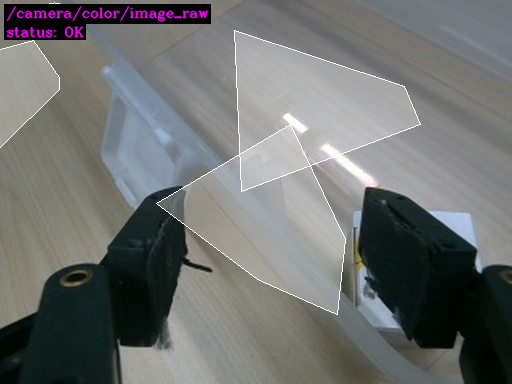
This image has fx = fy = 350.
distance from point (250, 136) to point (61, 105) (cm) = 18
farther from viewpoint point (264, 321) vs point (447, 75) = point (447, 75)
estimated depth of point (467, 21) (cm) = 28
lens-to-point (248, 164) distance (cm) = 24
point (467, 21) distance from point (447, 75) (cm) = 6
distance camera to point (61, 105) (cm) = 30
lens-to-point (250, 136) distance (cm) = 25
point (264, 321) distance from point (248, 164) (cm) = 10
